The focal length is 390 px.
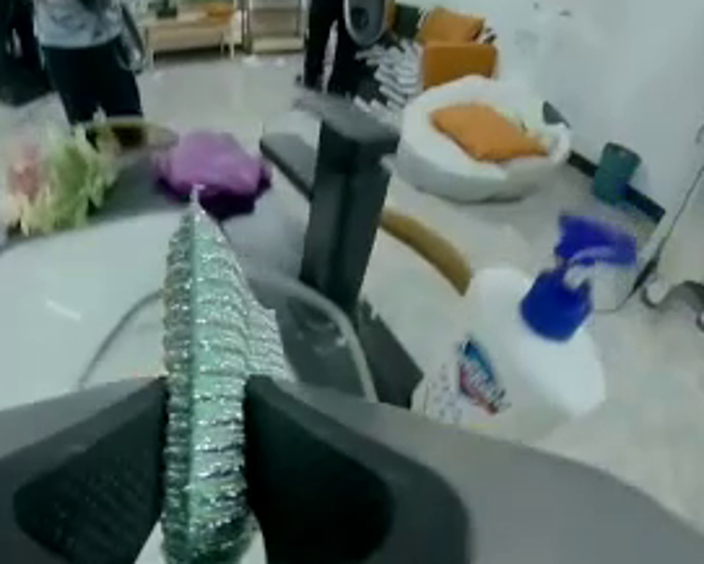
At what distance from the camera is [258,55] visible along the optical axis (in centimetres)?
348.5

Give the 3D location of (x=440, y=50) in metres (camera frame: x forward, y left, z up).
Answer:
(2.407, -0.673, 1.493)

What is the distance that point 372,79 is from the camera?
8.962ft

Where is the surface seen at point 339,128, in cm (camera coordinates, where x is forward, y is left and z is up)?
(25.1, 0.5, 10.1)

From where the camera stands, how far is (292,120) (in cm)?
252.5

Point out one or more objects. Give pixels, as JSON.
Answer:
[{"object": "sponge", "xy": [203, 391]}]

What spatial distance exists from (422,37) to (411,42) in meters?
0.148

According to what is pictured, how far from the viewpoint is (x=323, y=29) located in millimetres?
2568

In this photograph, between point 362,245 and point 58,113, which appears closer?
point 362,245

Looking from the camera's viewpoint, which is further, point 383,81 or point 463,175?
point 383,81

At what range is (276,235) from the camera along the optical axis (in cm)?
45.8

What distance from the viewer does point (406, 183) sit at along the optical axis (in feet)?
6.832

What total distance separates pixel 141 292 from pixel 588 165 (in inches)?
110.71

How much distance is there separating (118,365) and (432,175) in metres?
1.828

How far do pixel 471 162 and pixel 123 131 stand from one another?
1.557 m

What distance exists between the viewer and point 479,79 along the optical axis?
229.0 cm

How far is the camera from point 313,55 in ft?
8.981
